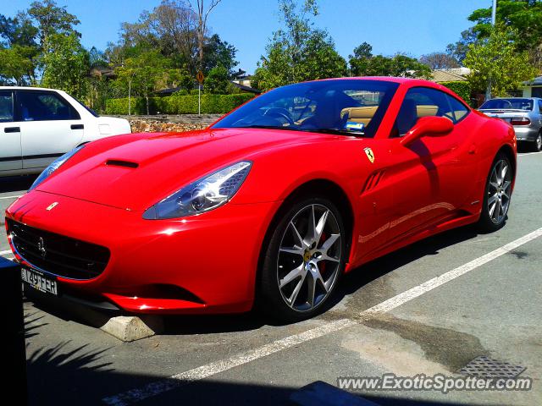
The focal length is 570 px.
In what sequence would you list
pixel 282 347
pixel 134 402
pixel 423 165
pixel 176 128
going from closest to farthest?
1. pixel 134 402
2. pixel 282 347
3. pixel 423 165
4. pixel 176 128

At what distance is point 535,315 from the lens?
3396 mm

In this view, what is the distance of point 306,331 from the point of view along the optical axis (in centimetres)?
308

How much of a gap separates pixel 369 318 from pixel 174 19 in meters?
78.0

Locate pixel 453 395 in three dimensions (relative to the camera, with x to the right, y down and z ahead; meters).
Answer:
(0.78, 0.82, 2.44)

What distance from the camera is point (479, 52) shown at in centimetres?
3023

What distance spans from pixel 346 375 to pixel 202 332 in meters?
0.85

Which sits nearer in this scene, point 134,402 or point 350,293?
point 134,402

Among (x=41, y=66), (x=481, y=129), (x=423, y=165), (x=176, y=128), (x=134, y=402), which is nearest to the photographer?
(x=134, y=402)

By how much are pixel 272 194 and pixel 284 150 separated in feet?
1.13

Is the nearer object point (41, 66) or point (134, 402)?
point (134, 402)

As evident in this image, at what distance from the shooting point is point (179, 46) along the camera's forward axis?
75.4m

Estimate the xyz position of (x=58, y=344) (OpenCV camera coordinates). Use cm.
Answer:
(-107, 71, 288)

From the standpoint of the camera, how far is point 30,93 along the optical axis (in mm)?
8367

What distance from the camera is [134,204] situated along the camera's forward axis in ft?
9.26

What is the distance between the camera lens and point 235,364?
2.69 m

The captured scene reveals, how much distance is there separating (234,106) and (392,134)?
1465 inches

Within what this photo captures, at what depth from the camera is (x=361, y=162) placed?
348 cm

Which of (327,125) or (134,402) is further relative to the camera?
(327,125)

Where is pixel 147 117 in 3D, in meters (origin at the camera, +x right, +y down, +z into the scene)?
(-5.67, -3.91, 26.38)

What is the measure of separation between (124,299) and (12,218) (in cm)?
95

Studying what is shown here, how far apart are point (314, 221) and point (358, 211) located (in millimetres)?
368

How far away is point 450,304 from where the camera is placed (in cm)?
355
